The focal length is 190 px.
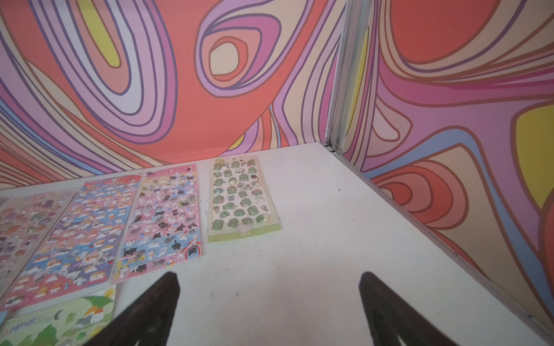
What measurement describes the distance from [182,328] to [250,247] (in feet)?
0.320

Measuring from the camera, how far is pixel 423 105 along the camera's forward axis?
280 millimetres

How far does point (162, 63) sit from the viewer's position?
362mm

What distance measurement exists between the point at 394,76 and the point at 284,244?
12.14 inches

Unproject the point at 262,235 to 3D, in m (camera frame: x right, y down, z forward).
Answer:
(-0.008, 0.077, 0.258)

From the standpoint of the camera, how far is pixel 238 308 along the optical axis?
0.188 m

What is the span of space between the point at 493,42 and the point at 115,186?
54.8 centimetres

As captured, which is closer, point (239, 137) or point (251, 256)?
point (251, 256)

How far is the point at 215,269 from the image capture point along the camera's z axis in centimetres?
21.9

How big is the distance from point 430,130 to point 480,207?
0.107 metres

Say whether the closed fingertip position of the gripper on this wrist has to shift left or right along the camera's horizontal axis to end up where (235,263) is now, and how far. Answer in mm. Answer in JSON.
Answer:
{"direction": "left", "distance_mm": 38}

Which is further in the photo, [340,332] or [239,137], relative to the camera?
[239,137]

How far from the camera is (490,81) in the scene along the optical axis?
211mm

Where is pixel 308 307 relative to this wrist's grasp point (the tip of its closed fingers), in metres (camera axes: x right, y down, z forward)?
(0.038, 0.072, 0.094)

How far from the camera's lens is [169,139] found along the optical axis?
425 millimetres

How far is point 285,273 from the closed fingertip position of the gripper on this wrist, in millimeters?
134

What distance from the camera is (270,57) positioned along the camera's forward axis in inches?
15.99

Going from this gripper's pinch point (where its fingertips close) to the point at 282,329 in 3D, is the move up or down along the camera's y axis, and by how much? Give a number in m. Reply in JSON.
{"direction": "down", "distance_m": 0.081}

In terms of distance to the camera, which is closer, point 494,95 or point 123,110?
point 494,95

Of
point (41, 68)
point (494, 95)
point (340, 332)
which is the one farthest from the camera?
point (41, 68)

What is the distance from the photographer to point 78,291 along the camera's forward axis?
7.81 inches

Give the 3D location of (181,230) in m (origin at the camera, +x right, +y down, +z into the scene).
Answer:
(-0.117, 0.073, 0.263)

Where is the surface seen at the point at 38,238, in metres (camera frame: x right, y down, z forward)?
(-0.296, 0.079, 0.249)

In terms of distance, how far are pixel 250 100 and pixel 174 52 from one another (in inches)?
6.44

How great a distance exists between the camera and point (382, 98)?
347mm

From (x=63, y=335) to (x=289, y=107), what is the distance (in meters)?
0.468

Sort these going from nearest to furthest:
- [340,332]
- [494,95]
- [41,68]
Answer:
1. [340,332]
2. [494,95]
3. [41,68]
